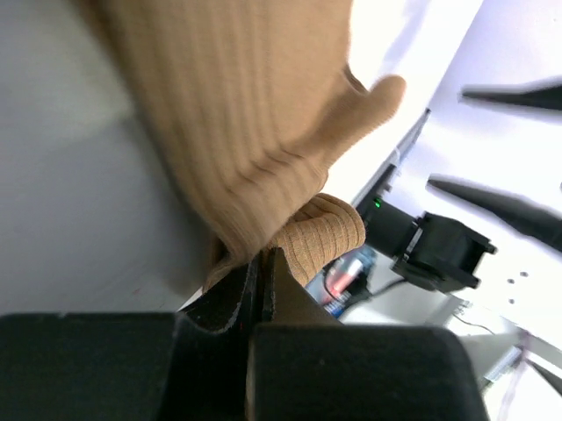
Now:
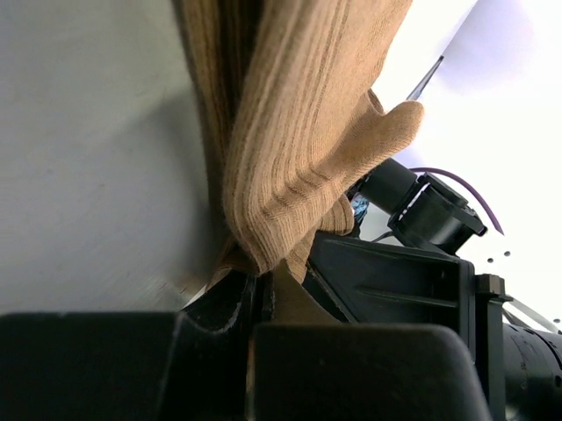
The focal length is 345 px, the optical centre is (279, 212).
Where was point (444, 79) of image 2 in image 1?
[437, 128]
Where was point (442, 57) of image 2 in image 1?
[428, 110]
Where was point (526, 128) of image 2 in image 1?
[519, 169]
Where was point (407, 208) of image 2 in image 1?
[408, 250]
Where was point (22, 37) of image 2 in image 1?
out of view
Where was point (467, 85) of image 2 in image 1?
[456, 133]
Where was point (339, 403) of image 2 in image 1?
on the gripper
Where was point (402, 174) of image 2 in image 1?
[400, 216]
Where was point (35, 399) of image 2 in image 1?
on the gripper
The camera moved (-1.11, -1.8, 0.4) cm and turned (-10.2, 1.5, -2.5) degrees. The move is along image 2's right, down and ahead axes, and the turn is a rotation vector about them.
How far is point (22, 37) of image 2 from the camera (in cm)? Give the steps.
Same point in image 1: out of view, so can't triangulate
Depth ≈ 2.8 cm
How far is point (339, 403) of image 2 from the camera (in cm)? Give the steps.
Same point in image 1: it moves with the camera, so can't triangulate
Depth ≈ 2.9 cm
